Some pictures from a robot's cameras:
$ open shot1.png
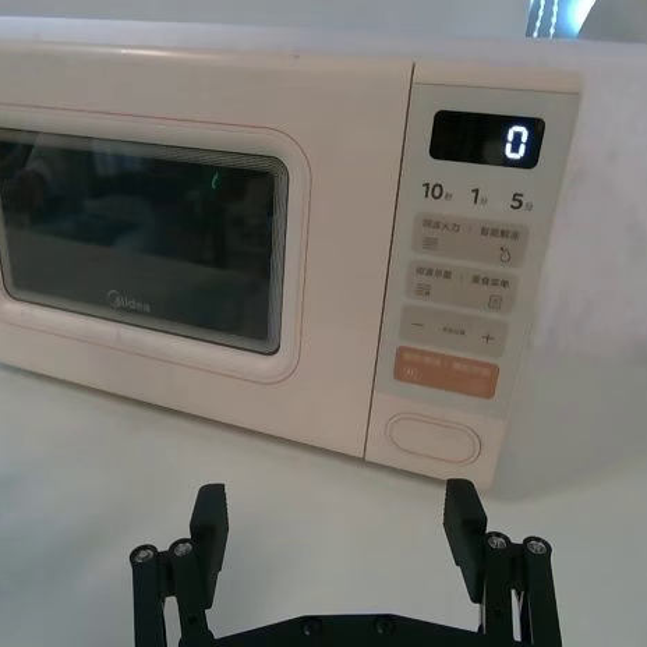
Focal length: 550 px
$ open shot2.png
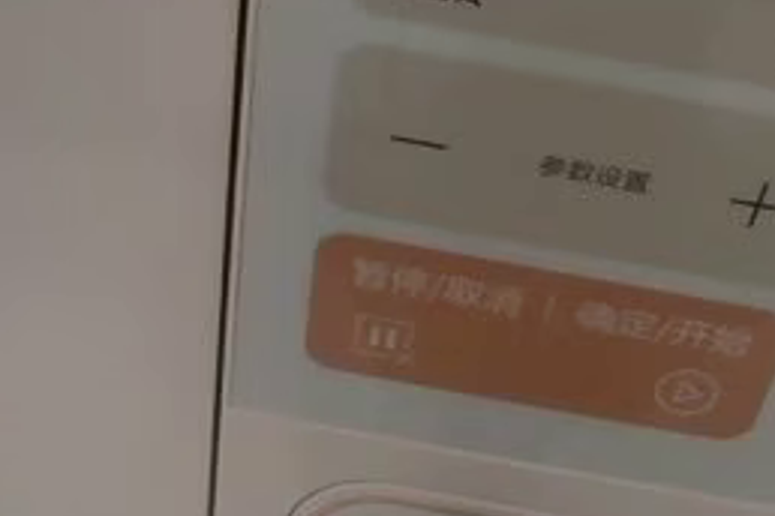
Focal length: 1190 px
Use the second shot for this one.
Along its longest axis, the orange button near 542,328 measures 6 cm.
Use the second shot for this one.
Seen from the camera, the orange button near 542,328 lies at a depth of 15 cm.
